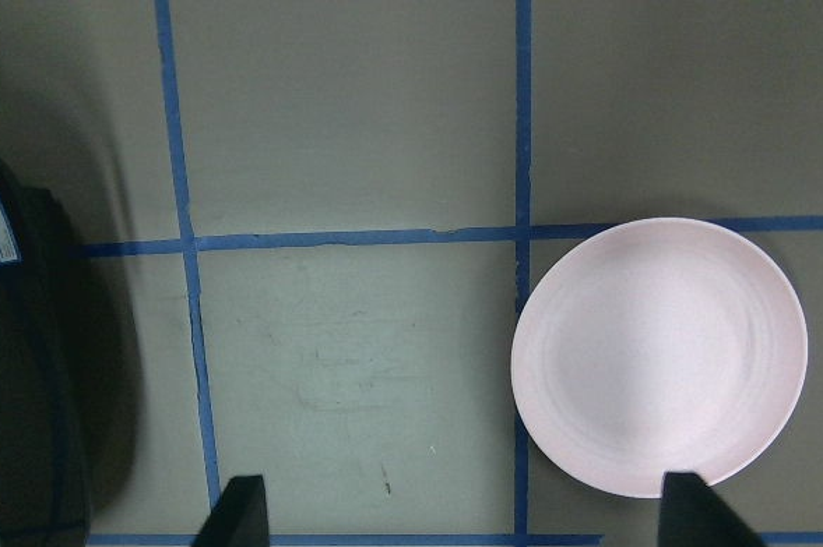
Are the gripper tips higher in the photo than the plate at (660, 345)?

No.

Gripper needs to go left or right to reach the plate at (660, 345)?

right

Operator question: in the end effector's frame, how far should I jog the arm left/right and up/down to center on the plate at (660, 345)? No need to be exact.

You'd move 16 centimetres right and 3 centimetres down.

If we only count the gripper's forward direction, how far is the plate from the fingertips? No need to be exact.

31 centimetres more.

